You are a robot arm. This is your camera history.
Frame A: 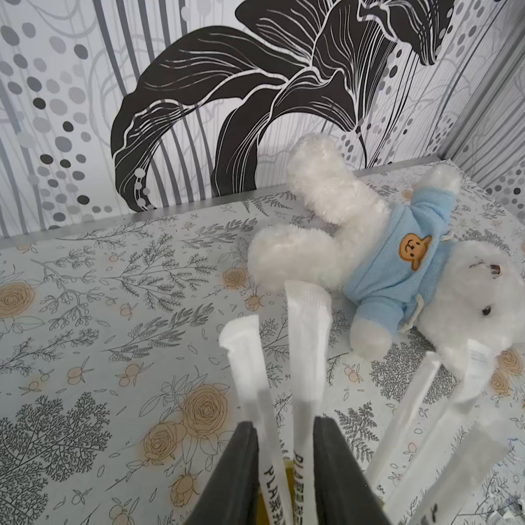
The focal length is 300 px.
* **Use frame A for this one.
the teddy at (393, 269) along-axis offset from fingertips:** 22 centimetres
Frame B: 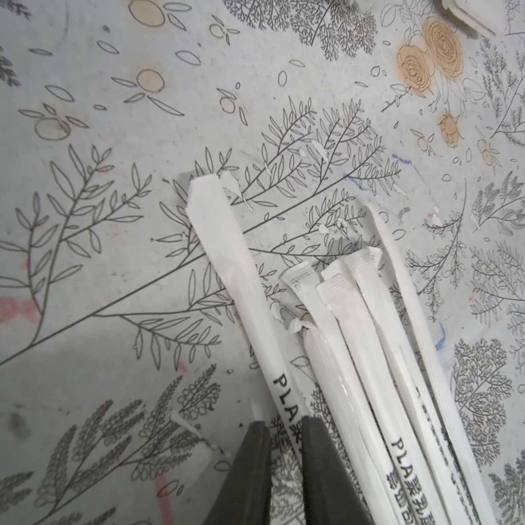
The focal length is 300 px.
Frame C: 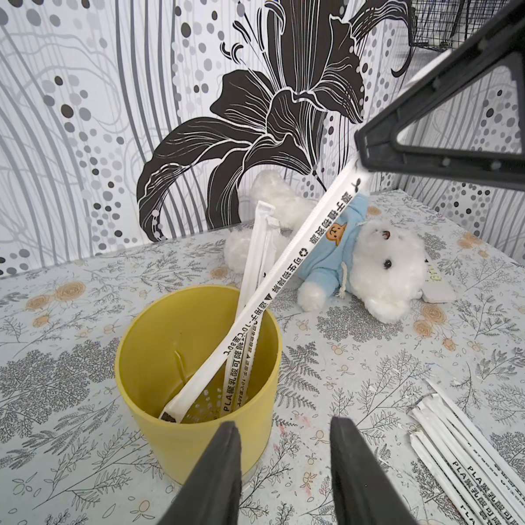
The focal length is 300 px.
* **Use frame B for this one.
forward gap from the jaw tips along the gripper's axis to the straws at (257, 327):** 2 centimetres
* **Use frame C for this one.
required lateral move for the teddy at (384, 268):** right
